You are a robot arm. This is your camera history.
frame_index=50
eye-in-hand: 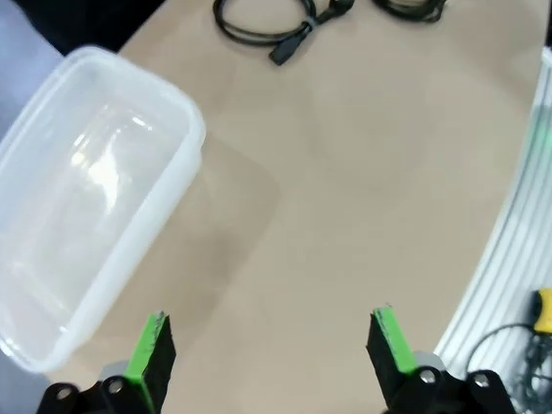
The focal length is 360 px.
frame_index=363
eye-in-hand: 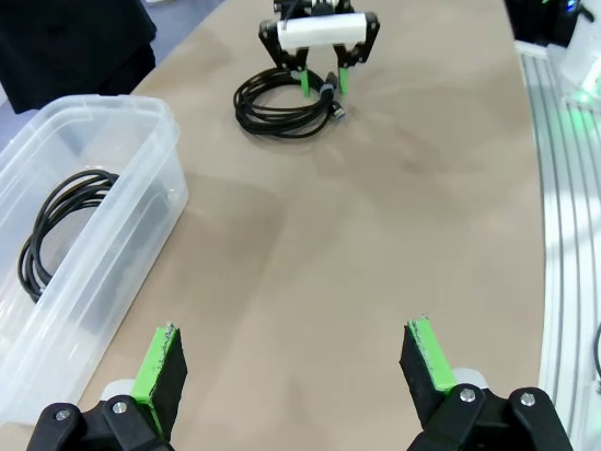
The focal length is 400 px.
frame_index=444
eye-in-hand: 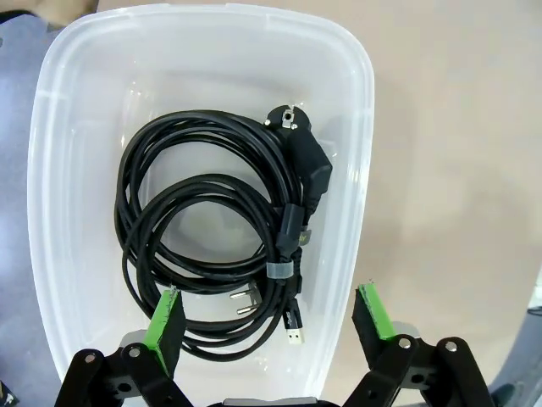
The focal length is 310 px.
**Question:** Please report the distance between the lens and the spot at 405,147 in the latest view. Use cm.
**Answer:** 27.4 centimeters

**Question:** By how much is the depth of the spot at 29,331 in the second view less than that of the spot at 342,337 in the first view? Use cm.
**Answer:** 17.3 centimeters

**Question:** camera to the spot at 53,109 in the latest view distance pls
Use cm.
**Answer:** 16.4 centimeters

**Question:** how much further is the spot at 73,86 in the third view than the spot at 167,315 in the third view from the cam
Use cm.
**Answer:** 6.2 centimeters

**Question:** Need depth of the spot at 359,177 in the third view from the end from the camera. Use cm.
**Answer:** 43.4 centimeters

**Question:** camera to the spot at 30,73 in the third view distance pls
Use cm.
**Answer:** 99.1 centimeters

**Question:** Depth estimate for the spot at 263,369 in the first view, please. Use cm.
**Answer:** 38.6 centimeters

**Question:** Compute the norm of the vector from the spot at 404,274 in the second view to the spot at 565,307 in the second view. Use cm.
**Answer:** 28.9 centimeters

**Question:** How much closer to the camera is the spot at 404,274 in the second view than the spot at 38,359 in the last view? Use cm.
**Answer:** 92.5 centimeters

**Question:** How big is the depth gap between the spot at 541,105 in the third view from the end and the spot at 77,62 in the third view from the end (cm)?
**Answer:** 28.0 centimeters

